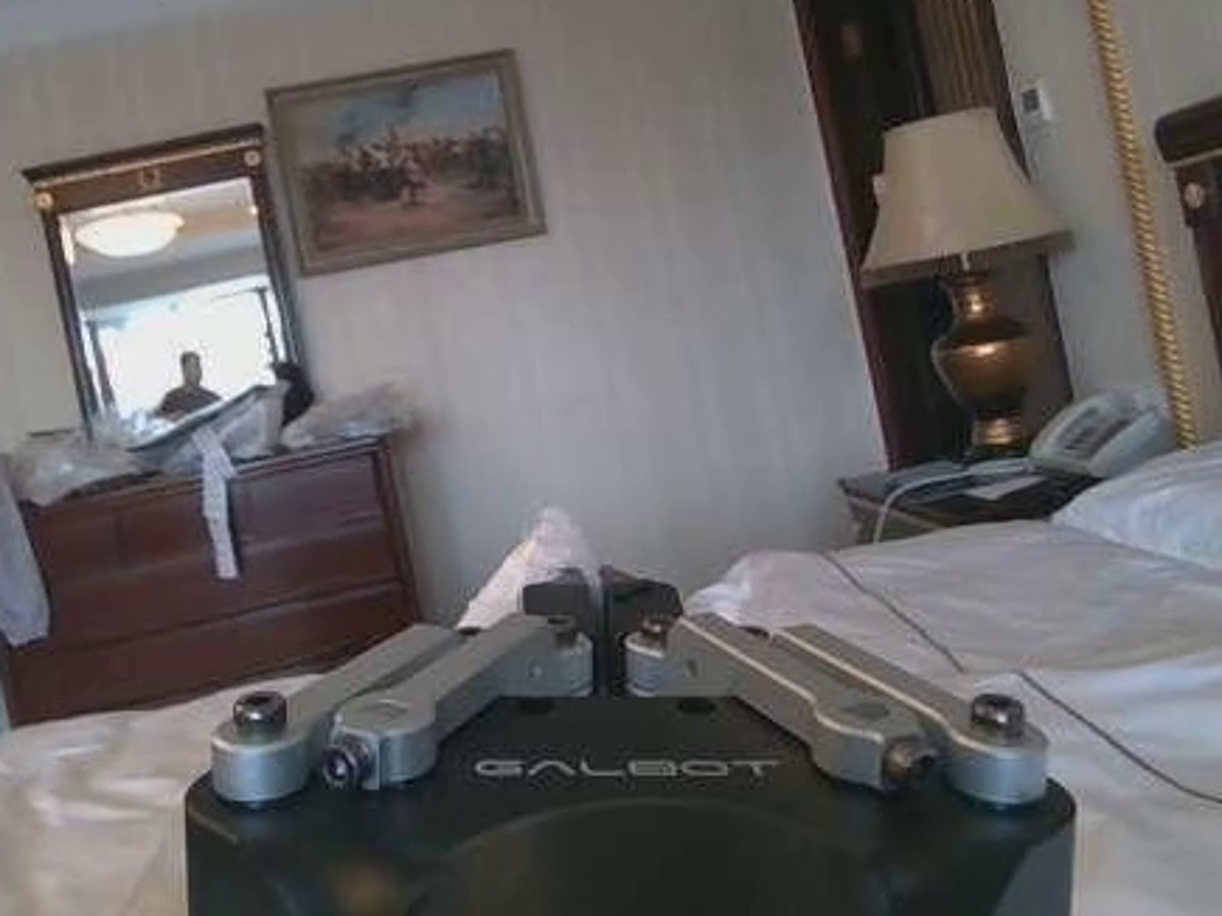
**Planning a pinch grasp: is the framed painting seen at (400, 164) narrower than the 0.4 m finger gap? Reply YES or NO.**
NO

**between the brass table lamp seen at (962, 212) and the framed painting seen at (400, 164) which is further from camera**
the framed painting

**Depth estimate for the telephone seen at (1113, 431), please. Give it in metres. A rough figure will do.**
approximately 2.0 m

